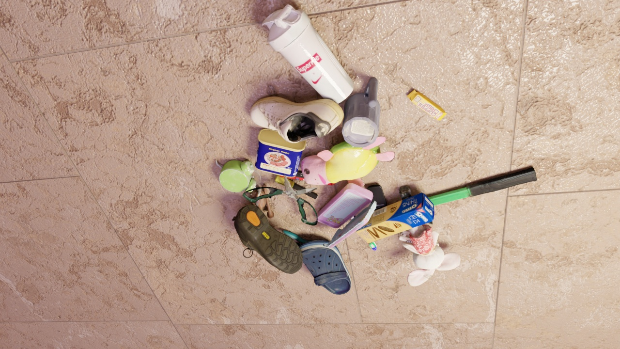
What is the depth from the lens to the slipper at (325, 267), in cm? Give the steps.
Edges: (313, 240), (338, 294)
Real size across the view ≈ 17.5 cm
Size in pixels = √((338 - 313)² + (294 - 240)²) = 60 px
Focal length ≈ 440 px
Depth = focal length × real size / size in pixels = 440 × 17.5 / 60 = 128.3 cm
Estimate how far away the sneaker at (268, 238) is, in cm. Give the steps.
Edges: (237, 212), (300, 269)
Real size across the view ≈ 23.7 cm
Size in pixels = √((300 - 237)² + (269 - 212)²) = 85 px
Depth = focal length × real size / size in pixels = 440 × 23.7 / 85 = 122.7 cm
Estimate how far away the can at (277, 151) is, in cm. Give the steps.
Edges: (257, 135), (304, 149)
Real size across the view ≈ 12.0 cm
Size in pixels = √((304 - 257)² + (149 - 135)²) = 49 px
Depth = focal length × real size / size in pixels = 440 × 12.0 / 49 = 107.8 cm
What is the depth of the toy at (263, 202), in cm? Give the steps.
Edges: (256, 190), (273, 216)
Real size across the view ≈ 8.6 cm
Size in pixels = √((273 - 256)² + (216 - 190)²) = 31 px
Depth = focal length × real size / size in pixels = 440 × 8.6 / 31 = 122.1 cm
